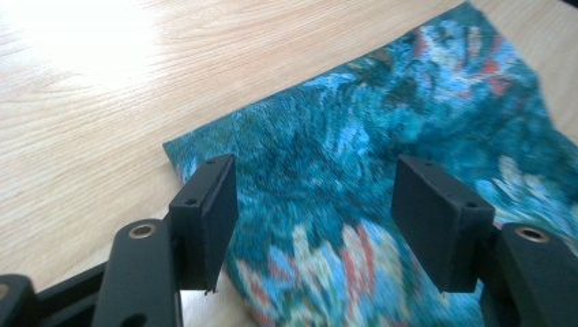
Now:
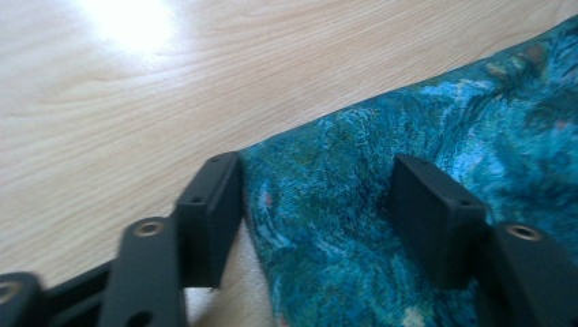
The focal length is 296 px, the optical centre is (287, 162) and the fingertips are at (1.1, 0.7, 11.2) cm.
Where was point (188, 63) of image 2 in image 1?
[154, 63]
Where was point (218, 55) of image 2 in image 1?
[178, 57]
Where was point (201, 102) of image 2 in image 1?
[165, 92]
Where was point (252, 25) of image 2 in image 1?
[205, 35]
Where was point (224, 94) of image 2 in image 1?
[183, 86]
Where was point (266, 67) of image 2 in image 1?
[216, 67]
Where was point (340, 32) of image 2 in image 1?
[274, 41]
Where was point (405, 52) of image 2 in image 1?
[321, 56]
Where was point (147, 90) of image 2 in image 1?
[122, 83]
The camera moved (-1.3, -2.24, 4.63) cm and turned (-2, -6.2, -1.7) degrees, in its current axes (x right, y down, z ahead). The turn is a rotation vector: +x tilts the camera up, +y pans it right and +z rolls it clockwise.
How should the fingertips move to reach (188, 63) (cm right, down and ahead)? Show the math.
Match in image 1: (154, 63)
Lens distortion: small
Without the rotation = (154, 63) rotated by (2, 6.2, 1.7) degrees = (192, 52)
Shift in y = 52 - 63 = -11 px
Pixels from centre = 52 - 162 = -110 px
Depth = (focal length * move down - pixels from centre * move ahead) / shift = (296 * (-2.24) - (-110) * 4.63) / (-11) = (-663.04 - (-509.3)) / (-11) = -153.74 / (-11) = 14.0 cm
Right of the camera = (x - centre x) * depth / focal length = (188 - 287) * 14.0 / 296 = -4.7 cm
Down from the camera = (y - centre y) * depth / focal length = (63 - 162) * 14.0 / 296 = -4.7 cm
Offset = (right, down, depth) - fingertips = (-4.7, -4.7, 14.0) - (1.1, 0.7, 11.2) = (-5.8, -5.4, 2.8) cm
Between the fingers? no
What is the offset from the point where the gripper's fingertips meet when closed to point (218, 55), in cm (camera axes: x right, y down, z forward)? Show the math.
Match in image 1: (178, 57)
Lens distortion: small
Without the rotation = (178, 57) rotated by (2, 6.2, 1.7) degrees = (215, 46)
Shift in y = 46 - 55 = -9 px, too small to triangulate
Depth by eye ≈ 14.6 cm
Right of the camera = (x - centre x) * depth / focal length = (218 - 287) * 14.6 / 296 = -3.4 cm
Down from the camera = (y - centre y) * depth / focal length = (55 - 162) * 14.6 / 296 = -5.3 cm
Offset = (right, down, depth) - fingertips = (-3.4, -5.3, 14.6) - (1.1, 0.7, 11.2) = (-4.5, -6.0, 3.4) cm
Between the fingers? no
